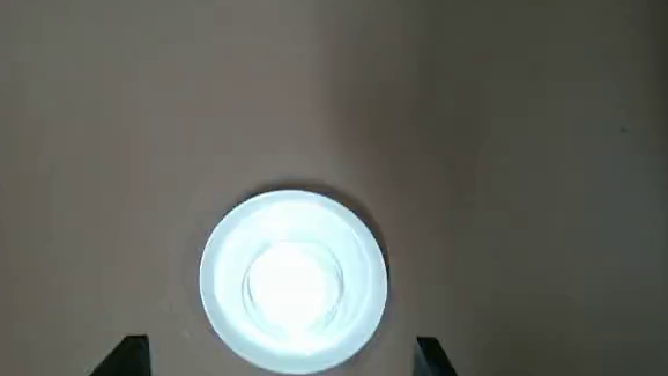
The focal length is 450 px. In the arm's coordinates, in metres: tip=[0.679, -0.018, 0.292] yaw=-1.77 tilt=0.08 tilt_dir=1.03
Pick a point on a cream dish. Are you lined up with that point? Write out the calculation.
Cream dish: at (294, 279)
Going straight down, the gripper lands at: (327, 221)
Offset right in the image ≈ -0.034 m
Offset up in the image ≈ -0.060 m
Image right, in the arm's axes = (cos(yaw), sin(yaw)) = (cos(-1.77), sin(-1.77)) = (-0.198, -0.980)
Image up, in the arm's axes = (-sin(yaw), cos(yaw)) = (0.980, -0.198)
Move = offset right · image right + offset up · image up = -0.034 · (-0.198, -0.980) + (-0.060) · (0.980, -0.198) = (-0.052, 0.045) m
Target = tip + move = (0.679, -0.018) + (-0.052, 0.045) = (0.627, 0.027) m
Distance to move = √((-0.052)² + 0.045²) = 0.069 m
Lined up (within 0.02 m)? 0.069 ≥ 0.02, so no
